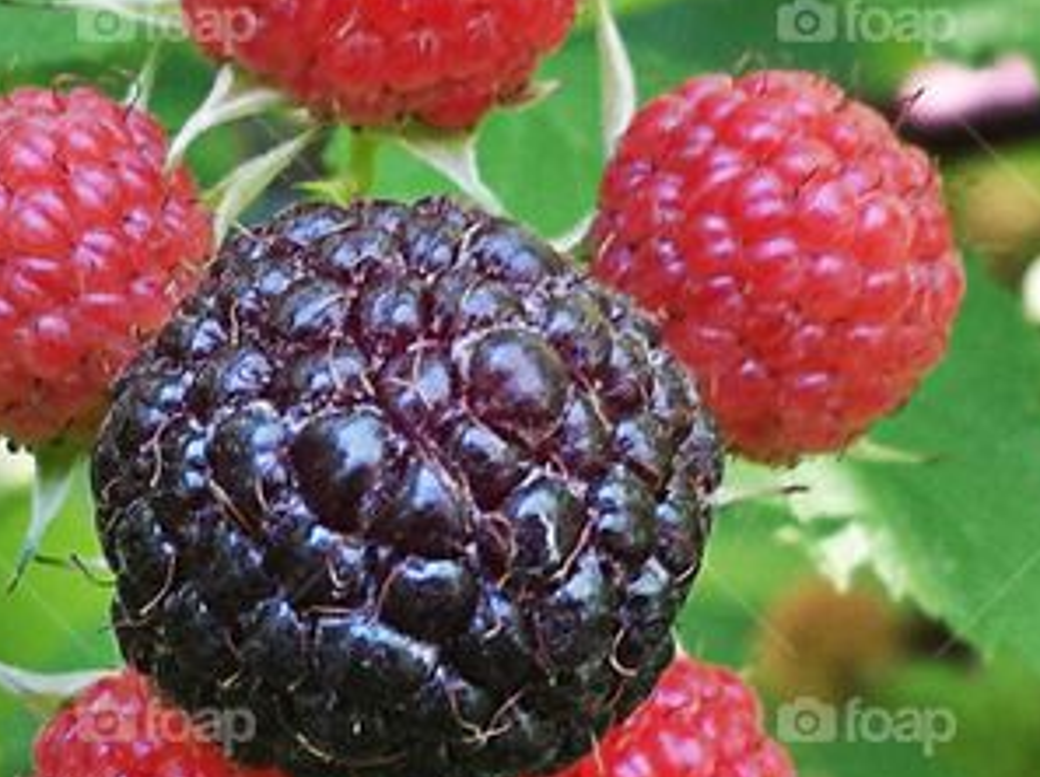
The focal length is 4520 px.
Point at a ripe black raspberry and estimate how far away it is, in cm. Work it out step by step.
Pixel: (404, 502)
Edges: (106, 421), (691, 579)
Span in pixels = √((691 - 106)² + (579 - 421)²) = 606 px
Physical span ≈ 1.3 cm
Distance = focal length · physical span / span in pixels = 4520 · 1.3 / 606 = 9.7 cm
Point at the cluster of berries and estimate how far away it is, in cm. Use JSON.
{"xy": [400, 432], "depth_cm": 9.4}
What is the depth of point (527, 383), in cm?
9.4
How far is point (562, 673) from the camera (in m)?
0.09
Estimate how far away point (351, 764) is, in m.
0.09
